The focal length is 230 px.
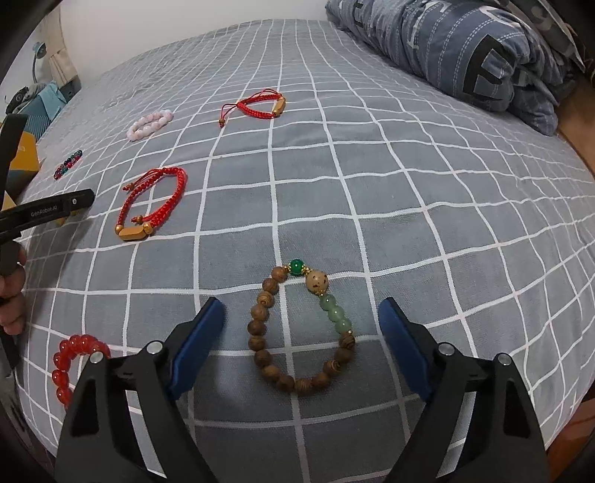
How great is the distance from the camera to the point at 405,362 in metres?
0.074

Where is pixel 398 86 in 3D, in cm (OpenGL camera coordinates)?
(15.1, 24.7, -28.0)

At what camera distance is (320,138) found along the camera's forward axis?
0.179m

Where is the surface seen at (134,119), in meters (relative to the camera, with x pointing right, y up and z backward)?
(-0.281, 0.204, -0.262)

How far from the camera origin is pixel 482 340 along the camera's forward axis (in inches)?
3.50

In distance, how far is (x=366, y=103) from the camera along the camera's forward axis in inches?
8.56

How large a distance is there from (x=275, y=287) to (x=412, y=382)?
0.078 m

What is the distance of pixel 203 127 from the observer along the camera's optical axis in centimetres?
20.3

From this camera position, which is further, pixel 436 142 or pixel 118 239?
pixel 436 142

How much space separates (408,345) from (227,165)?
0.166m

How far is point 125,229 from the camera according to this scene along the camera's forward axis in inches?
5.13

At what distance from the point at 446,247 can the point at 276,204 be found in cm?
11.0

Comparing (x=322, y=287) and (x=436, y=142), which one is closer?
(x=322, y=287)

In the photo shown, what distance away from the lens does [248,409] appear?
0.080m

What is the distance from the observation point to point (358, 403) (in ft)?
0.268

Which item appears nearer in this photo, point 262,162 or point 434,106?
point 262,162

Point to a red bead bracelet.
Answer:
(74, 360)

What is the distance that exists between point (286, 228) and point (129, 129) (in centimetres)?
28.1

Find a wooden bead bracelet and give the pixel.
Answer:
(301, 327)
